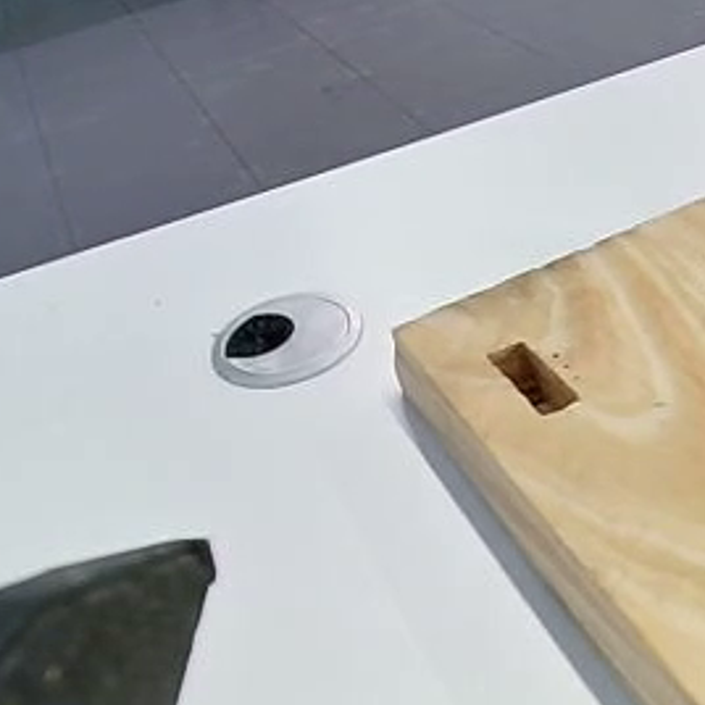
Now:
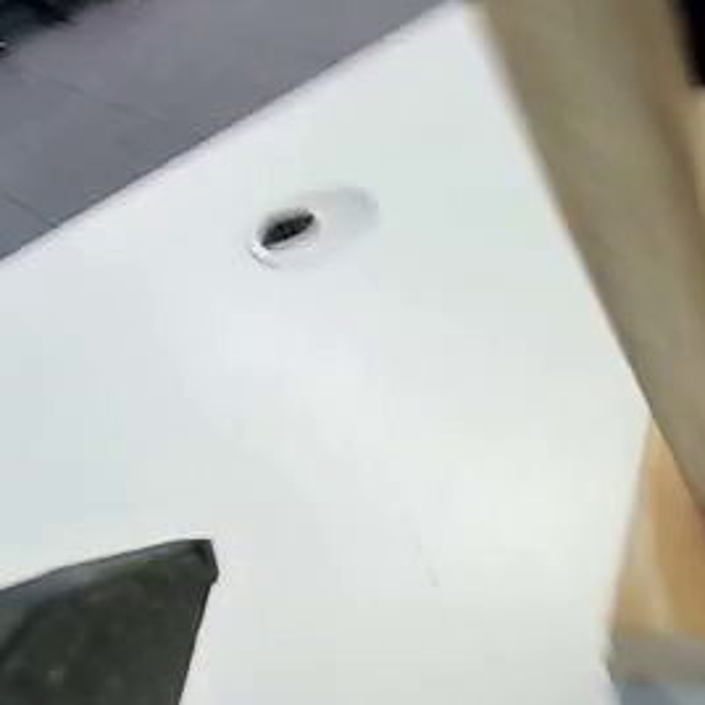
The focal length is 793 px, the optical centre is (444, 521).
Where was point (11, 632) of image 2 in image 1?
on the gripper
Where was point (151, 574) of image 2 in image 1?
on the gripper
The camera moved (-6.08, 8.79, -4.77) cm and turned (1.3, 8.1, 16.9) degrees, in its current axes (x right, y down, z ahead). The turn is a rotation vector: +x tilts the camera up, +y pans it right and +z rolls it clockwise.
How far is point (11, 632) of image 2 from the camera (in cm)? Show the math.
Same point in image 1: it moves with the camera, so can't triangulate
Depth by eye ≈ 6.3 cm
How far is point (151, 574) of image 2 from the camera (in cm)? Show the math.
Same point in image 1: it moves with the camera, so can't triangulate
Depth by eye ≈ 8.5 cm
